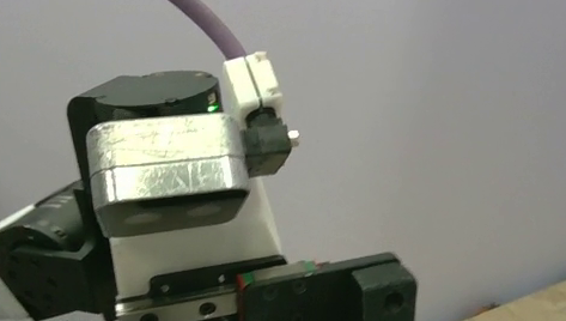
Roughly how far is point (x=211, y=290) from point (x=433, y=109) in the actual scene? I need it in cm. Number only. 61.5
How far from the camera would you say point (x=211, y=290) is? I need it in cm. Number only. 18.2
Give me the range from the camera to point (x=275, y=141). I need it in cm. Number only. 15.8
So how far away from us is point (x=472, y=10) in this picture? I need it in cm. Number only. 70.9
